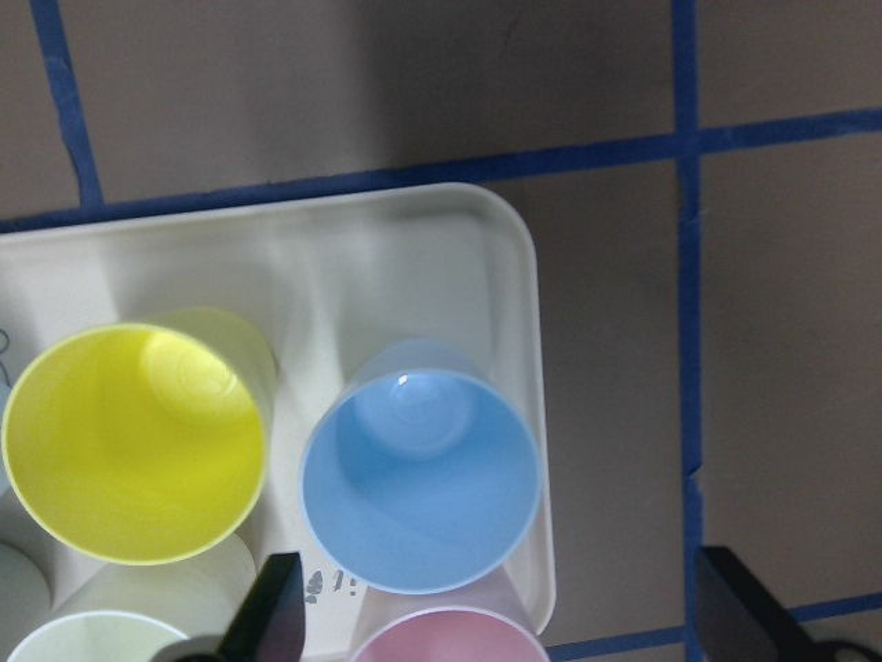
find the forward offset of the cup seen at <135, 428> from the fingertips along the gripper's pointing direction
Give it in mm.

about 81 millimeters

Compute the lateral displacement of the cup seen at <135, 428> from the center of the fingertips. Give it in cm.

left 13 centimeters

